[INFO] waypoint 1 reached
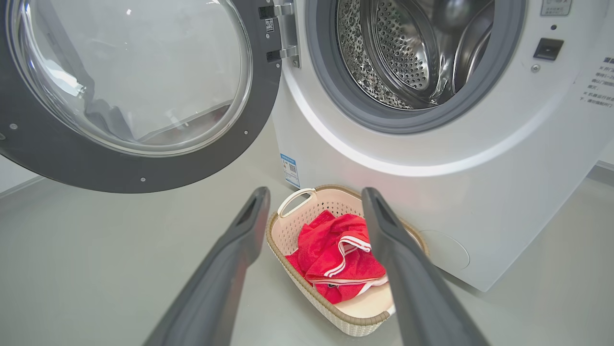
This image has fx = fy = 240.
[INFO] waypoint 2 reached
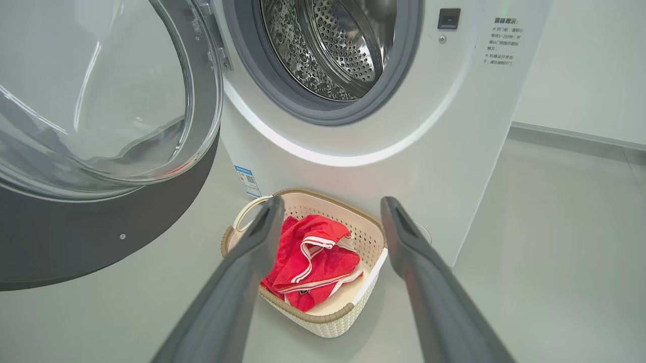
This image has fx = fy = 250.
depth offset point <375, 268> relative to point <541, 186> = -294mm.
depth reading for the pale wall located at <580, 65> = 594mm.
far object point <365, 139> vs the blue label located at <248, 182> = The blue label located at <248, 182>.
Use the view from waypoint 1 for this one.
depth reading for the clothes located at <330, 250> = 458mm.
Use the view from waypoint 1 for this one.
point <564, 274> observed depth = 463mm.
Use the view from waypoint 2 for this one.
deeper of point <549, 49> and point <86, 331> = Point <549, 49>.
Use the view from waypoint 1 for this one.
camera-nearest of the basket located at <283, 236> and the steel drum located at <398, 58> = The basket.
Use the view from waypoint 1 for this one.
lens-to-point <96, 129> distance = 299mm.
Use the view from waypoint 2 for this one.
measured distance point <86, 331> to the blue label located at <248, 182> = 445mm.
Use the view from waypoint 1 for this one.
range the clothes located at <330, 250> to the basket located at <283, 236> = 104mm.
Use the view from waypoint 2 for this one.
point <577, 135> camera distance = 698mm.
